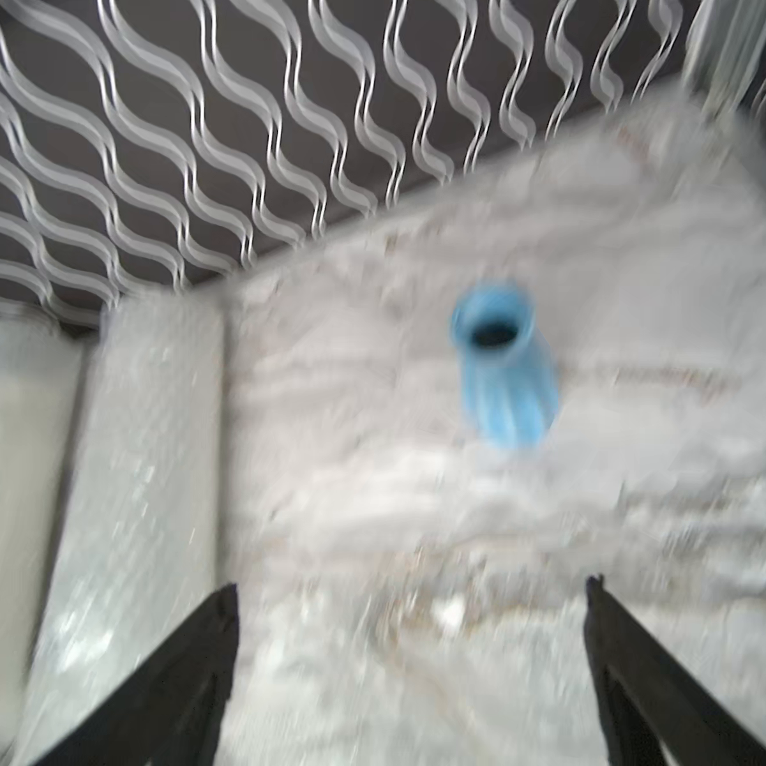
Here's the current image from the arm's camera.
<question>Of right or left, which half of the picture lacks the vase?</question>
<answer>left</answer>
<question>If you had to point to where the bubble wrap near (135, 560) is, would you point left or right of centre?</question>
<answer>left</answer>
